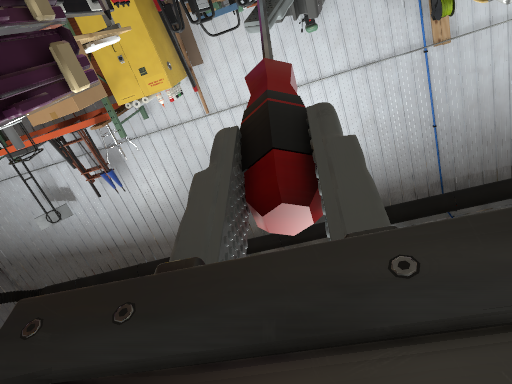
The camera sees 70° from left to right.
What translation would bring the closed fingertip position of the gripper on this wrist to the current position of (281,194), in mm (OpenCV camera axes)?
(-1, 24, -36)

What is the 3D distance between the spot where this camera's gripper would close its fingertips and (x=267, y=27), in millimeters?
110

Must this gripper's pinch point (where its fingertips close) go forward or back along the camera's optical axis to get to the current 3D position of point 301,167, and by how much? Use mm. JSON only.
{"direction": "back", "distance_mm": 29}

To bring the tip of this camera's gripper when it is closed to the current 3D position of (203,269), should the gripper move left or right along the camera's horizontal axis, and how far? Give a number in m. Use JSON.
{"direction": "left", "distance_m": 0.019}

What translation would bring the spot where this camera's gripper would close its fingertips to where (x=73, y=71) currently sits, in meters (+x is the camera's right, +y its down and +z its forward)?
(-0.179, -0.089, 0.187)

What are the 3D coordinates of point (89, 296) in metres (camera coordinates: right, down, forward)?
(-0.034, 0.021, 0.074)

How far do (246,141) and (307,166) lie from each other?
3.0 cm

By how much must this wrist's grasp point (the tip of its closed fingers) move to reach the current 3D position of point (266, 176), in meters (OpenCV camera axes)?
(-0.005, 0.018, -0.031)

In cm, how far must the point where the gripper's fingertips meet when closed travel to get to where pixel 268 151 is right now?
2.7

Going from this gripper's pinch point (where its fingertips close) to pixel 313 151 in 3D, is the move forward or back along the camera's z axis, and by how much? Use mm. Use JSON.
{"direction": "back", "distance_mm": 25}

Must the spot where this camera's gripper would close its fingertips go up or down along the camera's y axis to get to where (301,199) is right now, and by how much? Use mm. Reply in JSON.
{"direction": "down", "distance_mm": 25}

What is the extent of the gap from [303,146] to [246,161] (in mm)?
21

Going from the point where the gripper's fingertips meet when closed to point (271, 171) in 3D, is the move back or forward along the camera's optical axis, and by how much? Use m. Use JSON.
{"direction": "back", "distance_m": 0.031}

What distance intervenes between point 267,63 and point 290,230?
88mm

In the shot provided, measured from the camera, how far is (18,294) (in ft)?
25.622

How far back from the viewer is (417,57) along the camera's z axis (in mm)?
5570

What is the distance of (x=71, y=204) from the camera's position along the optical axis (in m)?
7.453

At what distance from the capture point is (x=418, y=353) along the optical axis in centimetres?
4.6

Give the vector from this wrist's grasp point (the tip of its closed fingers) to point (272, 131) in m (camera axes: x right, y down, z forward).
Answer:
(-0.003, 0.001, -0.021)

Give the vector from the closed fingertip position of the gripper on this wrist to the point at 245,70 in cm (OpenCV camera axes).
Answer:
(-17.9, -194.9, 573.4)
